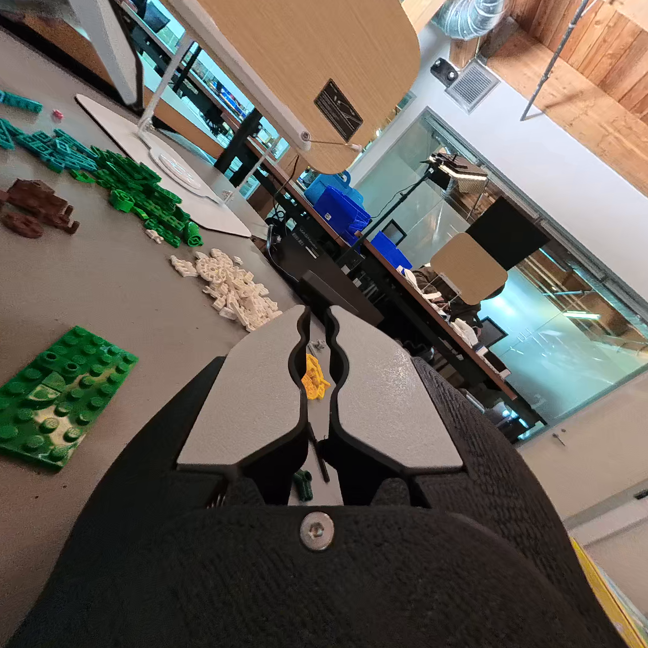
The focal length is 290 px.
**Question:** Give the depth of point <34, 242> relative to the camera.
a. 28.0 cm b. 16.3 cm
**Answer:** b.

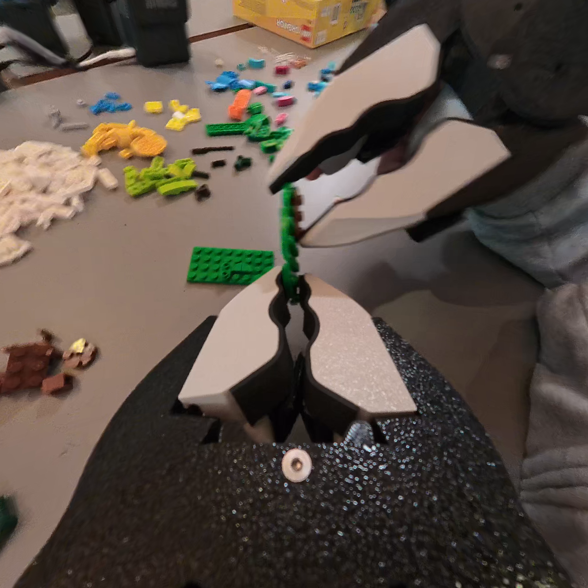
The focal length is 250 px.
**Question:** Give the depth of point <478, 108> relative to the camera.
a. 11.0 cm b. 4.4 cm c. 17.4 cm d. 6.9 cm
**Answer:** a.

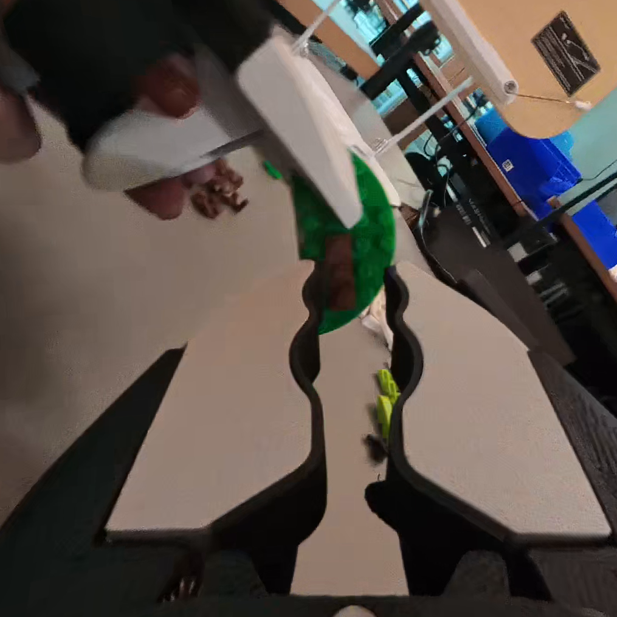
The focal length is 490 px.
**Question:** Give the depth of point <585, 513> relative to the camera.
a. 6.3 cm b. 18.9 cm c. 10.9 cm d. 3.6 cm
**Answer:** a.

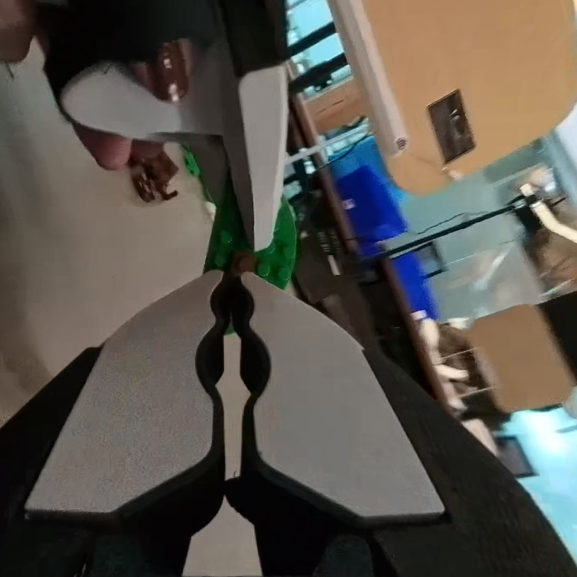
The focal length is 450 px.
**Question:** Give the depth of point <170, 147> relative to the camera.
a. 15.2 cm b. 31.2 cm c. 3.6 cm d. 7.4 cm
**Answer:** b.

